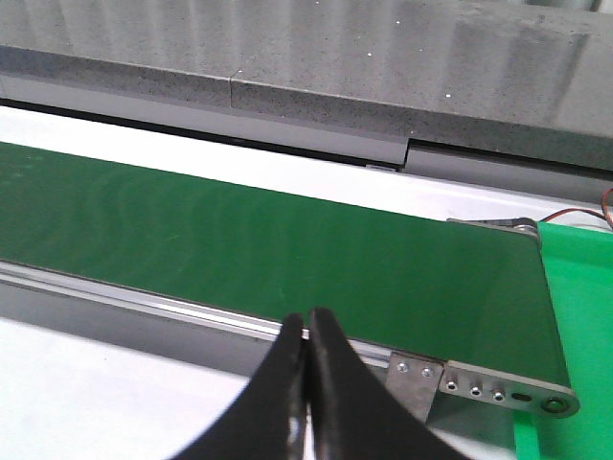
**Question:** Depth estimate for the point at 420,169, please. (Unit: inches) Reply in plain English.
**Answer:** Relative to the camera, the point at 420,169 sits at a depth of 24.2 in.

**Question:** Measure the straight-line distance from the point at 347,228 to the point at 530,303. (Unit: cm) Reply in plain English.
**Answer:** The segment joining the point at 347,228 and the point at 530,303 has a length of 15.0 cm.

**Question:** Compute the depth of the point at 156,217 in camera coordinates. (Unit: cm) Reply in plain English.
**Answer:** The point at 156,217 sits 40.3 cm from the camera.

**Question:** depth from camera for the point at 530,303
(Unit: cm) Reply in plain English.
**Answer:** Relative to the camera, the point at 530,303 sits at a depth of 34.6 cm.

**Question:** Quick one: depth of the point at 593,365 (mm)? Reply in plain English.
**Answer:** The point at 593,365 is at a depth of 386 mm.

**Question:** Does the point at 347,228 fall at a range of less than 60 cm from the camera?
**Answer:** Yes

